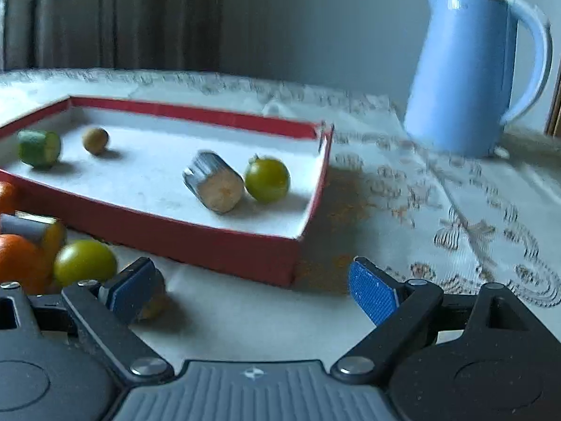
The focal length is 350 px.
[request] Taking the small round brown longan located at (x=94, y=137) as the fixed target, in which direction, right or left, must the green tomato located at (x=268, y=177) travel within the frame?
[reply] left
[request] In terms of the image's left and right, which way does the blue kettle located at (x=458, y=103) go to reach the small round brown longan located at (x=94, y=137)?
[reply] left
[request] The red tray located at (x=257, y=242): which way does the small round brown longan located at (x=94, y=137) have to move to get there, right or left?
[reply] right
[request] To put the blue kettle located at (x=458, y=103) at the red tray located at (x=257, y=242), which way in the frame must it move? Answer with up or down.
[reply] down
[request] is a 7 centimetres opening between the fingers too small for the green tomato located at (x=268, y=177)? (yes/no)
[reply] no
[request] What depth direction, closer to the camera or farther from it, takes the blue kettle located at (x=458, y=103) to the green tomato located at (x=268, y=177)?
[reply] closer
